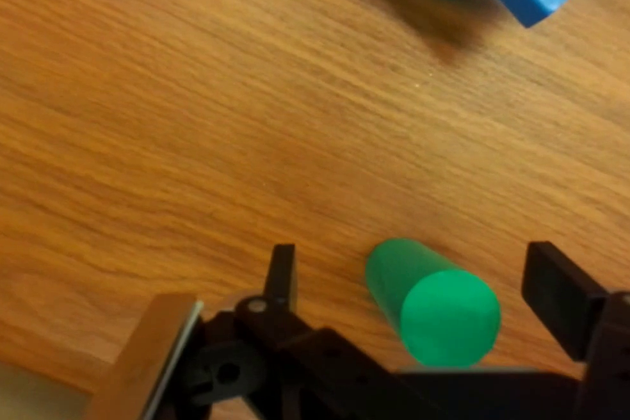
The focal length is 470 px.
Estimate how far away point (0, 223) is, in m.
0.189
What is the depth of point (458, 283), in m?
0.138
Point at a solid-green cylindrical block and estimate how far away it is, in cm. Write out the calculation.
Position in the image: (436, 300)
Opposite edges: (398, 333), (461, 269)
Span in the image = √((461 − 398)² + (333 − 269)²) = 90 px
True span ≈ 2.6 cm
Depth = focal length × true span / span in the image = 470 × 2.6 / 90 = 13.6 cm
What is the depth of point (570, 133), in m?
0.203
